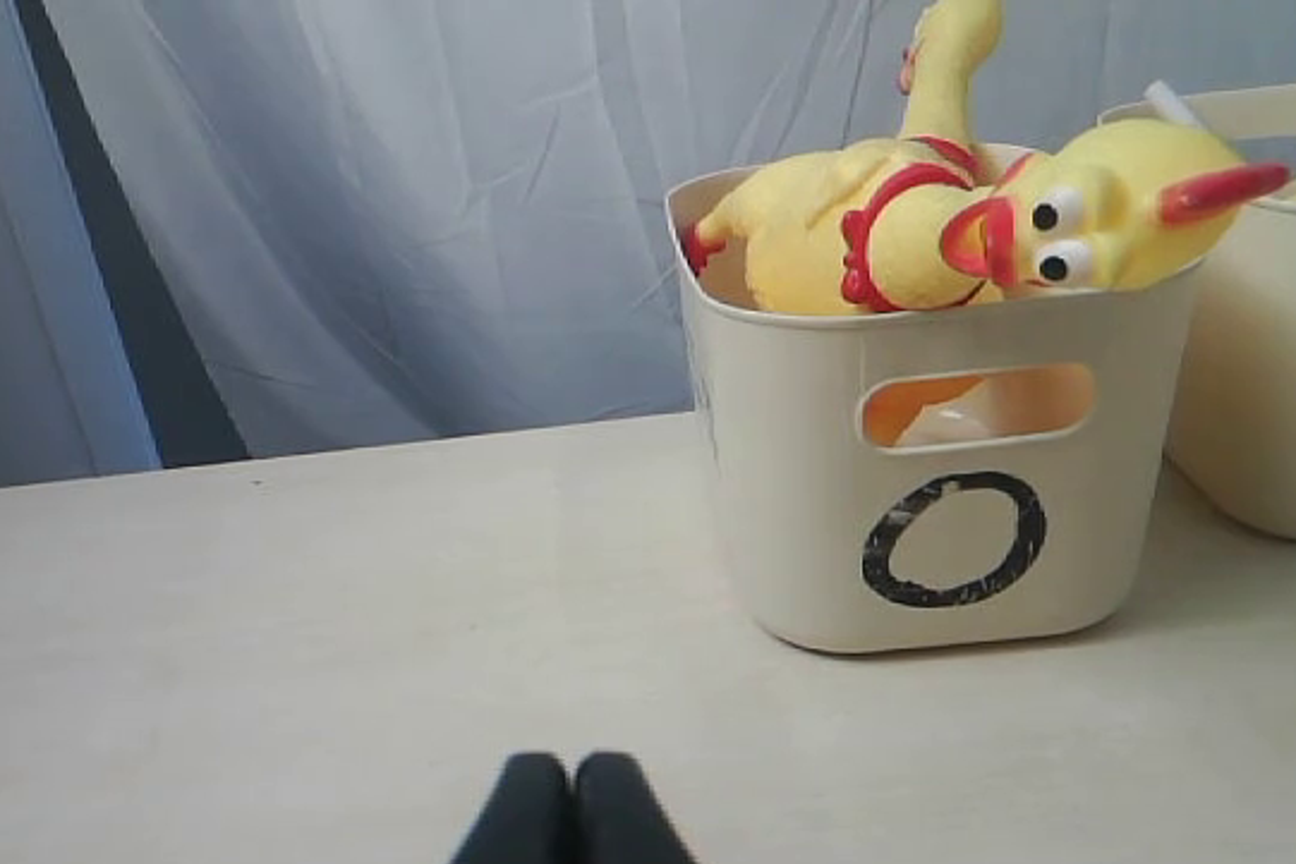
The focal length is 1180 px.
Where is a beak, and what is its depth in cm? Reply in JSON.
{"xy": [978, 240], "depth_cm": 28.2}
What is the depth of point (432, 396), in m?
0.937
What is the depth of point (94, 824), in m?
0.427
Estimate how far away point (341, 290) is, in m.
0.909
